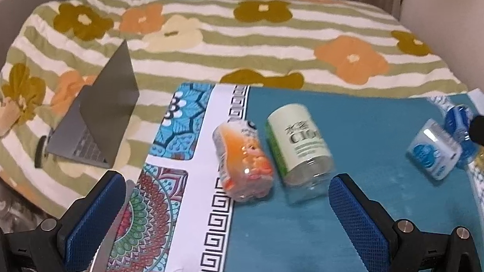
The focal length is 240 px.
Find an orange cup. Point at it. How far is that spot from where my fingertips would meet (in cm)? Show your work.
Where the fingertips would meet: pixel (227, 168), depth ≈ 13.1 cm
Orange cup: pixel (243, 163), depth ≈ 24.9 cm
Ahead = object depth − fingertip depth = 24.9 − 13.1 = 11.8 cm
Right of the fingertips ≈ 1.6 cm
Down from the fingertips ≈ 2.6 cm
Straight-line distance = √(ahead² + right² + down²) = √(11.8² + 1.6² + 2.6²) = 12.2 cm
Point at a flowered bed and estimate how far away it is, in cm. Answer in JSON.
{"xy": [270, 37], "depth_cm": 88.8}
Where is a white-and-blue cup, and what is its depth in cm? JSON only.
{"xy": [433, 148], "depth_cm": 23.8}
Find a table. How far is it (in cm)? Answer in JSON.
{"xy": [289, 257], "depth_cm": 22.1}
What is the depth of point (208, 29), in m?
0.944
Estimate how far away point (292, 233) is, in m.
0.242
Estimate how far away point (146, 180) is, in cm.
29.7
